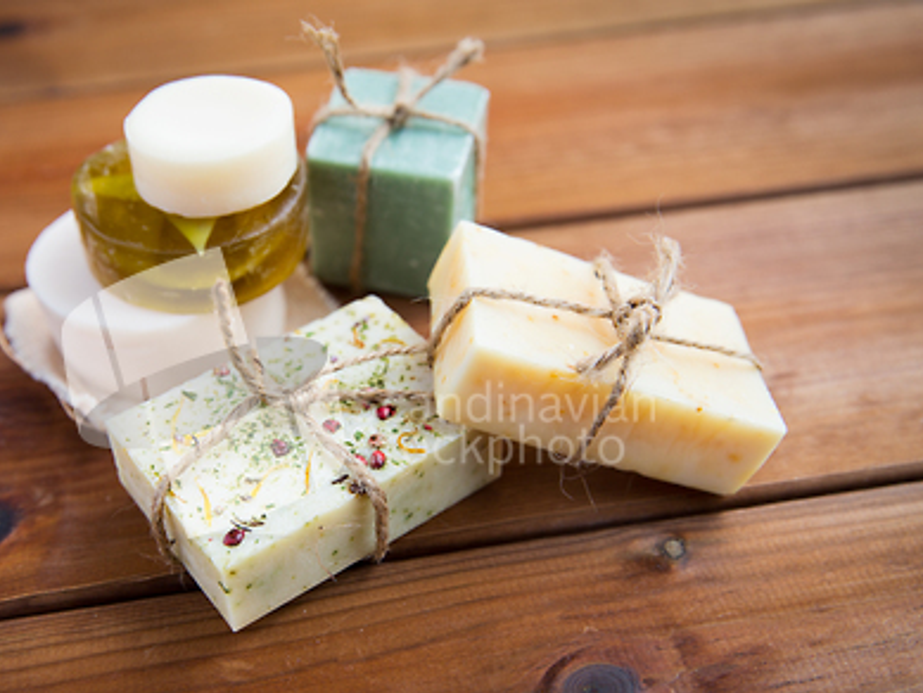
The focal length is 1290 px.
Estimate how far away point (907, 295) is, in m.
0.32
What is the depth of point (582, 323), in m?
0.27
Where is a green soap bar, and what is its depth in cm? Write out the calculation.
Location: (395, 186)
Edges: (347, 283), (444, 81)
Apparent span = sqrt((444 - 347)**2 + (283 - 81)**2) = 224 px
Real span ~ 5.3 cm
Depth = focal length * real span / apparent span = 1290 * 5.3 / 224 = 30.5 cm
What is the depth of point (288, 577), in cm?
25.6
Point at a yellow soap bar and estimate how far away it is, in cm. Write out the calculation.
Location: (563, 404)
Edges: (430, 295), (777, 442)
Apparent span = sqrt((777 - 430)**2 + (442 - 295)**2) = 377 px
Real span ~ 7.7 cm
Depth = focal length * real span / apparent span = 1290 * 7.7 / 377 = 26.3 cm
